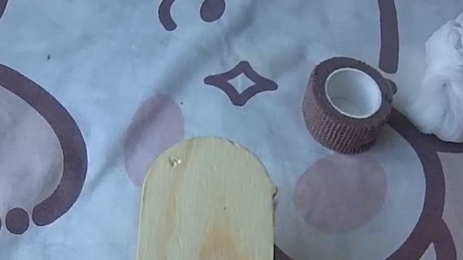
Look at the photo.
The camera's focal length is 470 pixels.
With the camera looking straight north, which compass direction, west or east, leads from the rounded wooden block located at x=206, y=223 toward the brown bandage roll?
east
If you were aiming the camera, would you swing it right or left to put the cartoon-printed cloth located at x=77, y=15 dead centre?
left
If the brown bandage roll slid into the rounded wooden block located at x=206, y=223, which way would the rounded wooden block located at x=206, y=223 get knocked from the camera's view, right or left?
left
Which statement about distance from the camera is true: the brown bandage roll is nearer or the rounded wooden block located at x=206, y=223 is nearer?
the rounded wooden block is nearer
